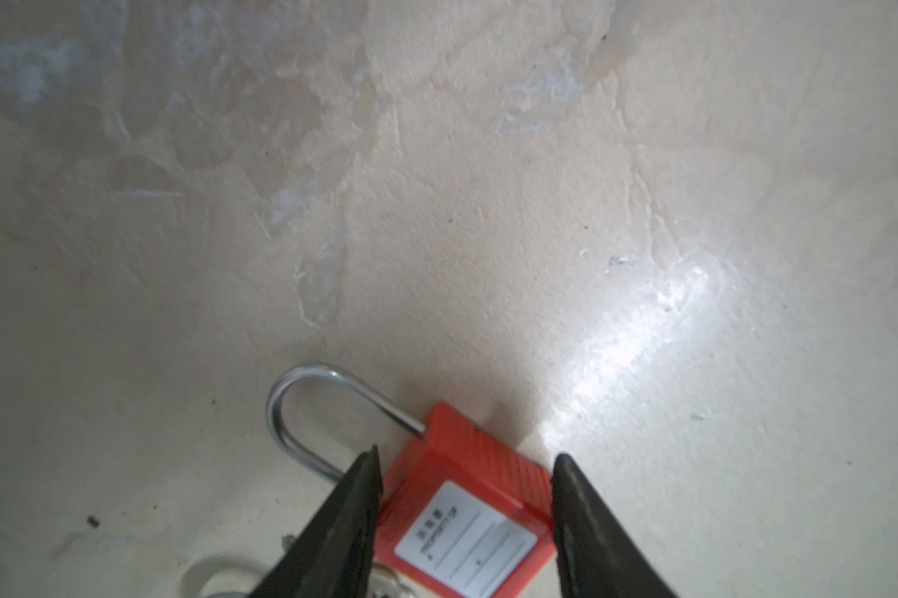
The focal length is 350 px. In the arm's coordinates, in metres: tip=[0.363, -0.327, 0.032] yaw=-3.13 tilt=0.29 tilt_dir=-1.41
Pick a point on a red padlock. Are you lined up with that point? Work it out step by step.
Red padlock: pixel (463, 534)
Going straight down, the gripper lands at: (463, 477)
Error right in the image ≈ 0.000 m
Error up in the image ≈ -0.016 m
Image right, in the arm's axes = (cos(yaw), sin(yaw)) = (cos(-3.13), sin(-3.13)) = (-1.000, -0.012)
Image up, in the arm's axes = (-sin(yaw), cos(yaw)) = (0.012, -1.000)
Move = error right · image right + error up · image up = 0.000 · (-1.000, -0.012) + (-0.016) · (0.012, -1.000) = (0.000, 0.016) m
New position = tip + move = (0.363, -0.327) + (0.000, 0.016) = (0.363, -0.311) m
Length of the move = √(0.000² + 0.016²) = 0.016 m
Lined up (within 0.02 m)? 0.016 < 0.02, so yes
